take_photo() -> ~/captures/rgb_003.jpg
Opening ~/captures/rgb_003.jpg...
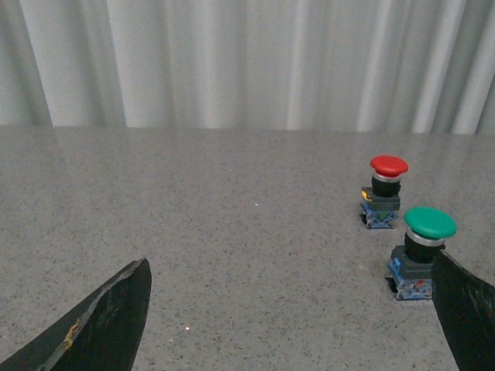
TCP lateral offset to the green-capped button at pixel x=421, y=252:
Right by 12.6 centimetres
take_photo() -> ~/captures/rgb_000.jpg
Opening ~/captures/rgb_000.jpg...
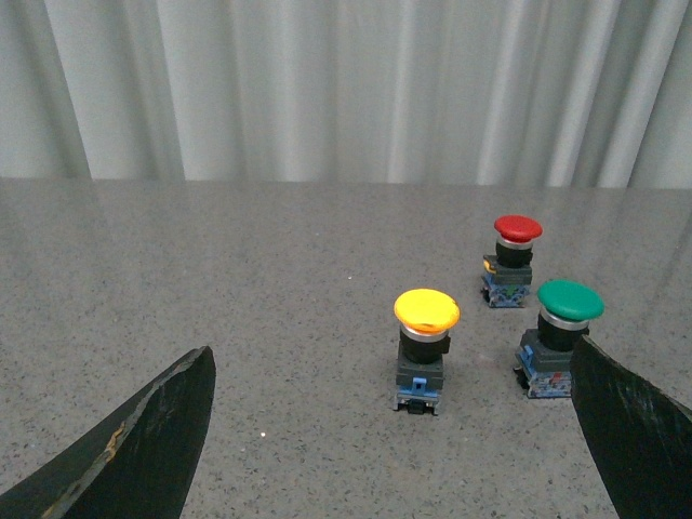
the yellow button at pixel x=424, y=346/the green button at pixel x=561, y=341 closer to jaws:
The yellow button
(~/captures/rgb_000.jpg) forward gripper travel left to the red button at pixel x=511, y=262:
24.3 centimetres
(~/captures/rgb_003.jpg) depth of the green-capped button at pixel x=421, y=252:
27.4 centimetres
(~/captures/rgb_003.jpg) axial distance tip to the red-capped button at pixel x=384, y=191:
24.2 centimetres
